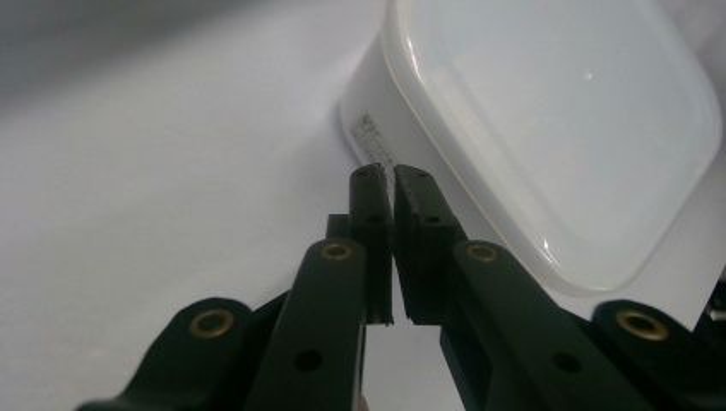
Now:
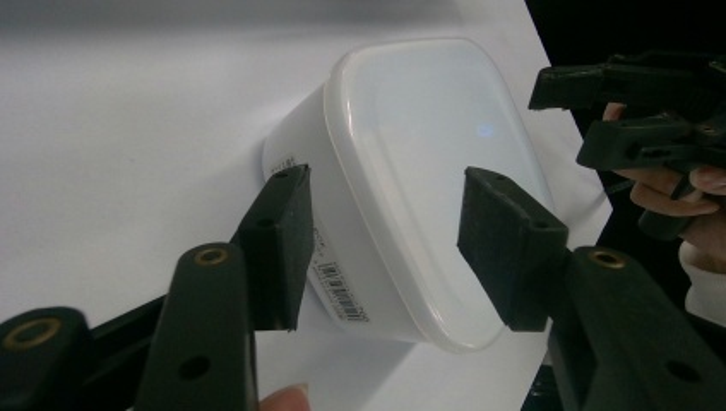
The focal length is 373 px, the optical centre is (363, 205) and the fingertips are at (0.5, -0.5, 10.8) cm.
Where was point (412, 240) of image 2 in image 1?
[511, 181]
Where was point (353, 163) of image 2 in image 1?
[427, 107]
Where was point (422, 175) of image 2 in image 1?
[514, 102]
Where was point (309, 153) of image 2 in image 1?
[380, 106]
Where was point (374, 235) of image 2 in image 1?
[465, 182]
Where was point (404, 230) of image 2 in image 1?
[500, 171]
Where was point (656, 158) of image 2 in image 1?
out of view
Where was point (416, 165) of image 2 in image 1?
[505, 91]
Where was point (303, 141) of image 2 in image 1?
[373, 94]
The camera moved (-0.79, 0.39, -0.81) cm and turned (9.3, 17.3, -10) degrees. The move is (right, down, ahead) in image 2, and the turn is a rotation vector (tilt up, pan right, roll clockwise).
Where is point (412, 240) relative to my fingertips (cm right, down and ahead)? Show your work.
Same point in image 1: (511, 181)
Lens distortion: small
Without the rotation = (511, 181) rotated by (-9.3, -17.3, 10) degrees = (389, 256)
Shift in x = 389 - 412 = -23 px
Pixels from centre = 389 - 363 = 26 px
Depth = (focal length * move right - pixels from centre * move ahead) / shift = (373 * (-0.79) - 26 * (-0.81)) / (-23) = (-294.67 - (-21.06)) / (-23) = -273.61 / (-23) = 11.9 cm
Right of the camera = (x - centre x) * depth / focal length = (412 - 363) * 11.9 / 373 = 1.6 cm
Down from the camera = (y - centre y) * depth / focal length = (240 - 205) * 11.9 / 373 = 1.1 cm
Offset = (right, down, depth) - fingertips = (1.6, 1.1, 11.9) - (0.5, -0.5, 10.8) = (1.1, 1.6, 1.1) cm
Would the fingertips close on that exact spot? no
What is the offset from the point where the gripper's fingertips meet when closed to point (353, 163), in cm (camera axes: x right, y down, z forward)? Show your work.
Same point in image 1: (427, 107)
Lens distortion: small
Without the rotation = (427, 107) rotated by (-9.3, -17.3, 10) degrees = (324, 173)
Shift in x = 324 - 353 = -29 px
Pixels from centre = 324 - 363 = -39 px
Depth = (focal length * move right - pixels from centre * move ahead) / shift = (373 * (-0.79) - (-39) * (-0.81)) / (-29) = (-294.67 - 31.59) / (-29) = -326.26 / (-29) = 11.3 cm
Right of the camera = (x - centre x) * depth / focal length = (353 - 363) * 11.3 / 373 = -0.3 cm
Down from the camera = (y - centre y) * depth / focal length = (163 - 205) * 11.3 / 373 = -1.3 cm
Offset = (right, down, depth) - fingertips = (-0.3, -1.3, 11.3) - (0.5, -0.5, 10.8) = (-0.8, -0.8, 0.5) cm
Would the fingertips close on that exact spot? maybe
